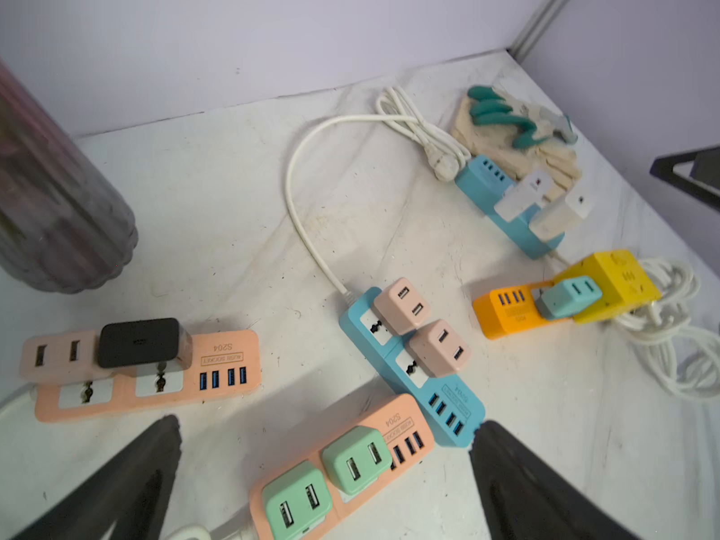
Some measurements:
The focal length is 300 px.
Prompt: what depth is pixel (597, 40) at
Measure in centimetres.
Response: 61.9 centimetres

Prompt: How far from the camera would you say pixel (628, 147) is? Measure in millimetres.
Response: 644 millimetres

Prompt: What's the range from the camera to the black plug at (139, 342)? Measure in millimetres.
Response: 190 millimetres

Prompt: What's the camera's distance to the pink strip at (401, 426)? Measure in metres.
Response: 0.276 metres

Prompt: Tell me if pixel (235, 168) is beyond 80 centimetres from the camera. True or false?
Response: False

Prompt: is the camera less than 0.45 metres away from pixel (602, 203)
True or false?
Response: False

